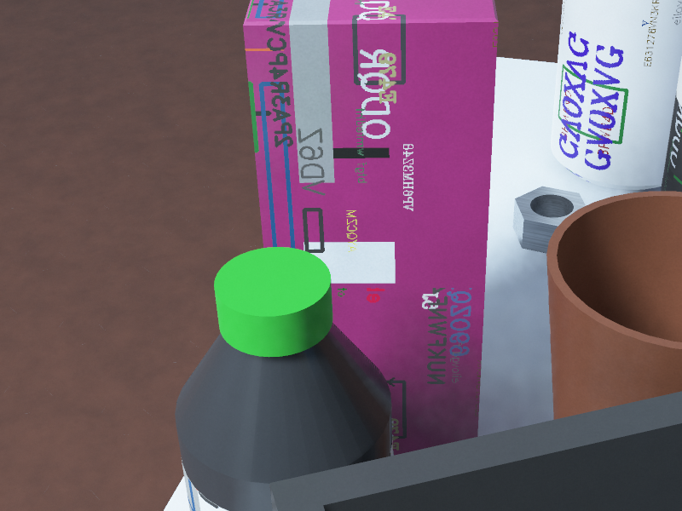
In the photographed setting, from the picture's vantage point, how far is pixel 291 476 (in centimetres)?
28.2

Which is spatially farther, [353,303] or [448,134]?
[353,303]

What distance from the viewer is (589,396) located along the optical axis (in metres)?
0.325

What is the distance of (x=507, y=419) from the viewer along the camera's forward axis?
17.20 inches

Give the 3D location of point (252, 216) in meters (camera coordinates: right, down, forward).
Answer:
(-0.154, -0.068, 1.927)

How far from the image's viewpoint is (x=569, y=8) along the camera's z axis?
1.775ft

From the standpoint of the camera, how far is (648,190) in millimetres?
572

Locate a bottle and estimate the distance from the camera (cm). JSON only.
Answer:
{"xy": [276, 387], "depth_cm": 28.1}

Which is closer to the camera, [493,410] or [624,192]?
[493,410]

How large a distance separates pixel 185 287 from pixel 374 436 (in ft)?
4.899

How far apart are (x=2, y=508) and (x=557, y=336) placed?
1.208 m

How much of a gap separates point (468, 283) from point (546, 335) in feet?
0.476

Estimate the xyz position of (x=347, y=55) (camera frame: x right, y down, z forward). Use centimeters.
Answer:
(0.2, -5.5, 30.2)

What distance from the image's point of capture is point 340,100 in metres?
0.310

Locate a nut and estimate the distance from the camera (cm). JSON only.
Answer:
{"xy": [542, 215], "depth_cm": 54.7}

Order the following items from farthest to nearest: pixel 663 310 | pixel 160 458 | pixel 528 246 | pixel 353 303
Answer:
pixel 160 458 > pixel 528 246 > pixel 663 310 > pixel 353 303

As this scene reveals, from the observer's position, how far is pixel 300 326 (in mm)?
274

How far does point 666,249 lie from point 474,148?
0.089 m

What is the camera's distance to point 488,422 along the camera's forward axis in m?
0.436
